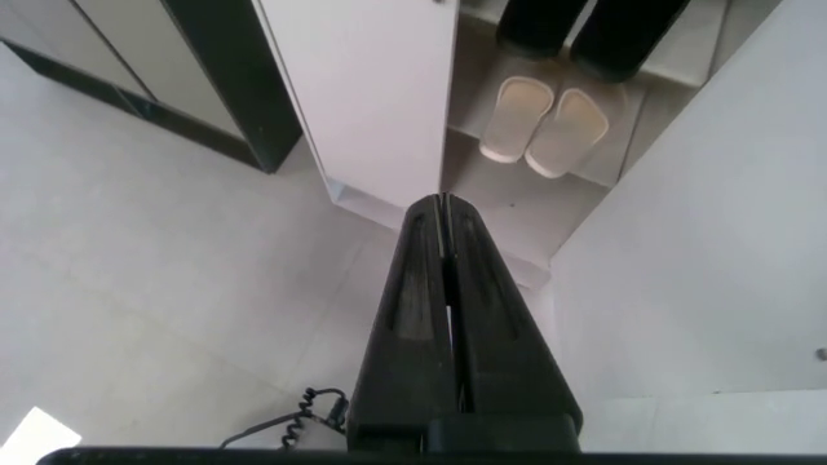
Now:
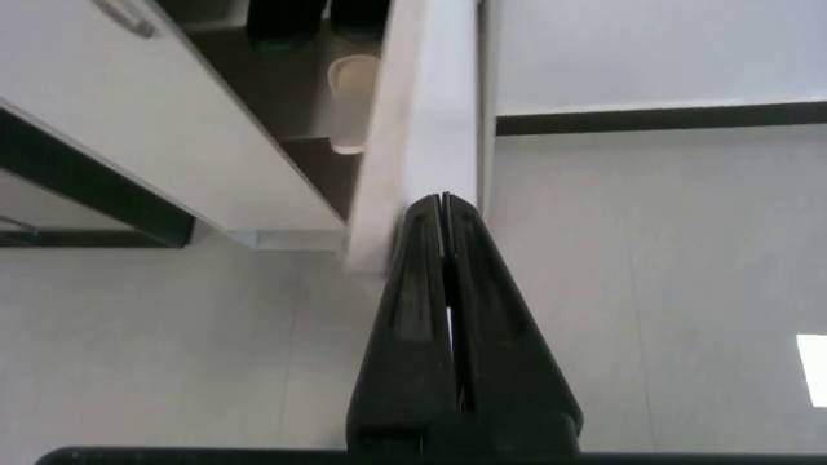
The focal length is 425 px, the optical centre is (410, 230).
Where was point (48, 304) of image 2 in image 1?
[131, 171]
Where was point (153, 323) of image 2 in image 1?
[217, 227]
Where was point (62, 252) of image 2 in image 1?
[160, 132]
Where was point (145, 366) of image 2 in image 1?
[196, 261]
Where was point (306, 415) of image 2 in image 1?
[324, 365]
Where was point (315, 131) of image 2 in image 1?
[467, 127]
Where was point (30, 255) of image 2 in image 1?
[131, 122]
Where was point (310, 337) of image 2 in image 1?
[354, 299]
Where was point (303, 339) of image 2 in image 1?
[347, 297]
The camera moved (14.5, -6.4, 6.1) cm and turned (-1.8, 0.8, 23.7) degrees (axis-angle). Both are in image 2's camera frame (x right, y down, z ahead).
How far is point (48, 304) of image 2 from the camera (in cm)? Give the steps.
In image 1: (131, 171)
Lens distortion: small
Without the rotation = (131, 171) rotated by (1.8, -0.8, -23.7) degrees = (119, 277)
Shift in x = 119 - 48 = 71 px
Pixels from centre = 119 - 410 = -291 px
Depth = (focal length × move right - pixels from centre × move ahead) / shift = (425 × 14.5 - (-291) × 6.1) / 71 = (6162.5 - (-1775.1)) / 71 = 7937.6 / 71 = 111.8 cm
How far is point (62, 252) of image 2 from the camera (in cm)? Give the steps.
In image 1: (160, 132)
Lens distortion: small
Without the rotation = (160, 132) rotated by (1.8, -0.8, -23.7) degrees = (130, 229)
Shift in x = 130 - 62 = 68 px
Pixels from centre = 130 - 410 = -280 px
Depth = (focal length × move right - pixels from centre × move ahead) / shift = (425 × 14.5 - (-280) × 6.1) / 68 = (6162.5 - (-1708)) / 68 = 7870.5 / 68 = 115.7 cm
